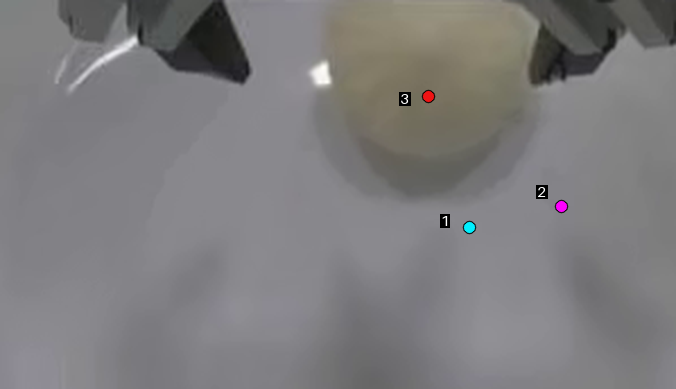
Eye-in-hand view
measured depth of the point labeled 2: 11.5 inches.
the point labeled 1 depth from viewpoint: 11.8 inches.
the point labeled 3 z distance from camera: 11.7 inches.
